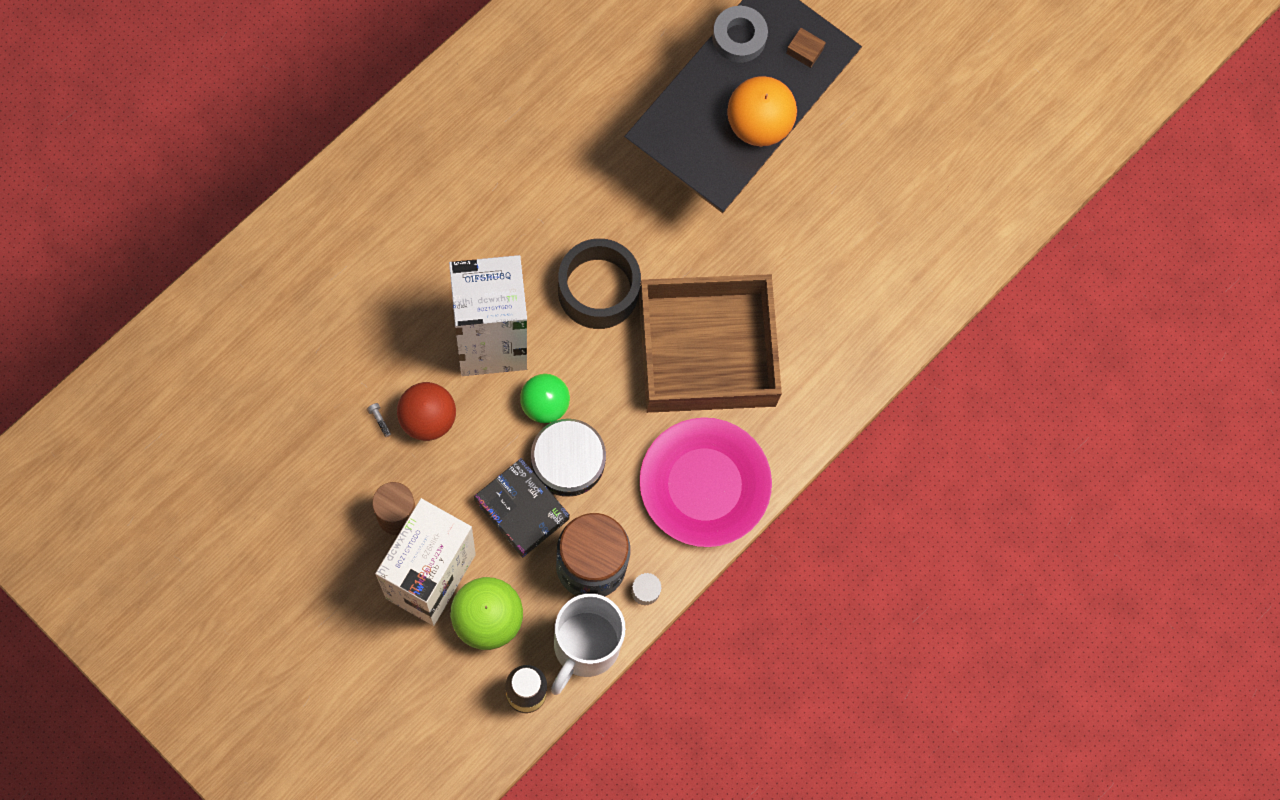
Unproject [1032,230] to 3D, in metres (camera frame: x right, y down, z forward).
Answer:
(0.471, -0.203, 2.354)

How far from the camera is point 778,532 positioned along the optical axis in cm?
316.1

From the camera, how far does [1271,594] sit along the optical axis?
125.17 inches

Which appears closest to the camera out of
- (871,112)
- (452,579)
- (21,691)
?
(452,579)

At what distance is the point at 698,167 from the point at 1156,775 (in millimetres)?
1442

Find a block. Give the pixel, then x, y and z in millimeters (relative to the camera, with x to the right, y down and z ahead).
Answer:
[805,47], at (188, -400, 2229)

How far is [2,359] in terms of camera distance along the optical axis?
3.166 metres

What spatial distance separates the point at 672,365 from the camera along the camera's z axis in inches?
89.84

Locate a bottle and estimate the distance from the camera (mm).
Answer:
(526, 689), 2082 mm

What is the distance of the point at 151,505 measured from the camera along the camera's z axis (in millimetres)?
2209

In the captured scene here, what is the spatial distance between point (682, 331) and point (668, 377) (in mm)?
59

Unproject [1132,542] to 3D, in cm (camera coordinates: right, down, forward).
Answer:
(80.0, 23.2, 318.9)

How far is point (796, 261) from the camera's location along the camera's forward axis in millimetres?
2327

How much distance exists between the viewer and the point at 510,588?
2152 mm

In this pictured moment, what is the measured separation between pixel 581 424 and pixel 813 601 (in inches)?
40.02

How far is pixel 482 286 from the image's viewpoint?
2.092m

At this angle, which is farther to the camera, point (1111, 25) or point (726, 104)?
point (1111, 25)

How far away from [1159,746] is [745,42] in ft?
4.806
